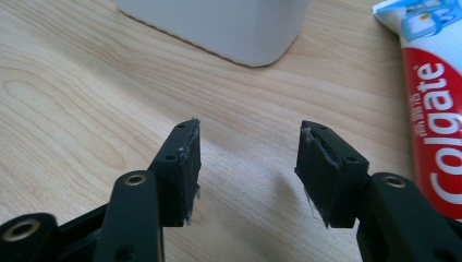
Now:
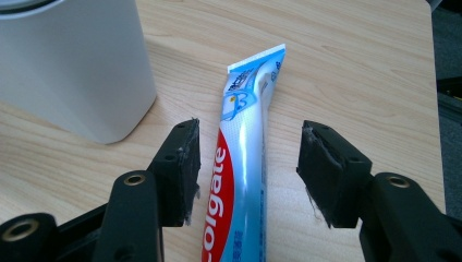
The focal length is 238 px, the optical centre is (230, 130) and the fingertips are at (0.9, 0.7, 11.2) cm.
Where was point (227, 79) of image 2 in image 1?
[376, 16]
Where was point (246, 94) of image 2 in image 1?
[450, 7]
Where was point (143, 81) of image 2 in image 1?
out of view
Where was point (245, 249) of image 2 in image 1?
out of view
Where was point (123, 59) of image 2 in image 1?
out of view
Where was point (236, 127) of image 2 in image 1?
[451, 39]
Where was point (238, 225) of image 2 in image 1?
out of view
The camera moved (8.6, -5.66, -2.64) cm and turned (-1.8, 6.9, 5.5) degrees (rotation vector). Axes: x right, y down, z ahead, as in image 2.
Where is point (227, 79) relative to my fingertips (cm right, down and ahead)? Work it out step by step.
Match in image 1: (376, 16)
Lens distortion: small
Corrected for the turn = (376, 16) rotated by (1.8, -6.9, -5.5) degrees = (330, 2)
Disparity in x = 330 − 227 = 103 px
Pixels from centre = 330 − 230 = 100 px
Depth = (focal length × move right − pixels from centre × move ahead) ÷ disparity = (238 × 8.6 − 100 × (-2.64)) ÷ 103 = (2046.8 − (-264)) ÷ 103 = 2310.8 ÷ 103 = 22.4 cm
Right of the camera = (x − centre x) × depth ÷ focal length = (227 − 230) × 22.4 ÷ 238 = -0.3 cm
Down from the camera = (y − centre y) × depth ÷ focal length = (79 − 130) × 22.4 ÷ 238 = -4.8 cm
Offset = (right, down, depth) − fingertips = (-0.3, -4.8, 22.4) − (0.9, 0.7, 11.2) = (-1.2, -5.5, 11.2) cm
Between the fingers? no
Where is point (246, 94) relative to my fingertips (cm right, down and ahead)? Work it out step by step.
Match in image 1: (450, 7)
Lens distortion: small
Corrected for the turn = (450, 7) rotated by (1.8, -6.9, -5.5) degrees = (393, -8)
Disparity in x = 393 − 246 = 147 px
Pixels from centre = 393 − 230 = 163 px
Depth = (focal length × move right − pixels from centre × move ahead) ÷ disparity = (238 × 8.6 − 163 × (-2.64)) ÷ 147 = (2046.8 − (-430.32)) ÷ 147 = 2477.12 ÷ 147 = 16.9 cm
Right of the camera = (x − centre x) × depth ÷ focal length = (246 − 230) × 16.9 ÷ 238 = 1.1 cm
Down from the camera = (y − centre y) × depth ÷ focal length = (94 − 130) × 16.9 ÷ 238 = -2.6 cm
Offset = (right, down, depth) − fingertips = (1.1, -2.6, 16.9) − (0.9, 0.7, 11.2) = (0.2, -3.3, 5.7) cm
Between the fingers? no
